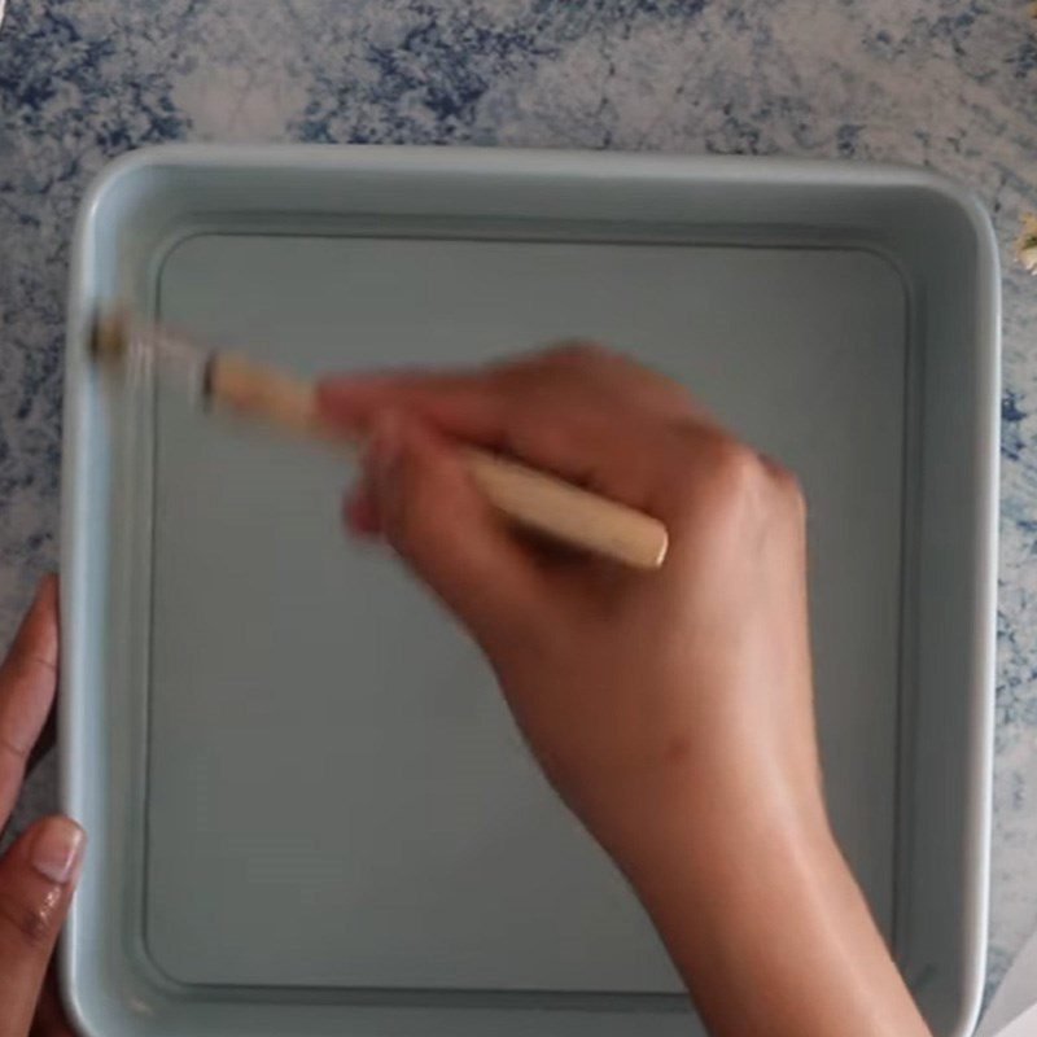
What's the distance to the pastry brush from the camera position? No need to be exact. Around 64 centimetres.
Quick check: how far is the surface at (x=885, y=803) from the pastry brush at (x=305, y=419)? No need to be exact. Around 26 centimetres.
What's the length of the vector from the surface at (x=110, y=99) to the surface at (x=896, y=208)? No need to be exact. Around 26 centimetres.
What depth would a depth sensor at the camera report for the surface at (x=885, y=803)? No need to be exact. Around 79 centimetres.
Tell me how far into the scene the surface at (x=427, y=158) sits, measured from the camera. No need to be exact. Around 74 centimetres.
what depth is the surface at (x=110, y=99) at
No need to be exact. Around 79 centimetres.
